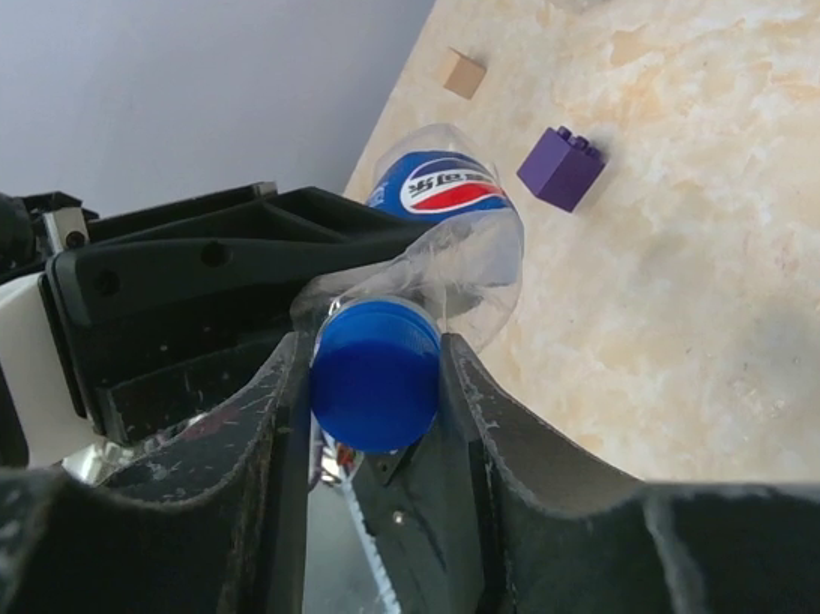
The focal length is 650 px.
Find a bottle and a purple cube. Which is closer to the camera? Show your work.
Bottle: pixel (377, 310), depth ~ 15.0 cm
Purple cube: pixel (563, 164), depth ~ 40.1 cm
Depths: 15.0 < 40.1
Answer: bottle
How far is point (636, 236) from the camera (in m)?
0.373
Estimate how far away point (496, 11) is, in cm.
58.3
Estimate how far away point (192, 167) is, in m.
0.739
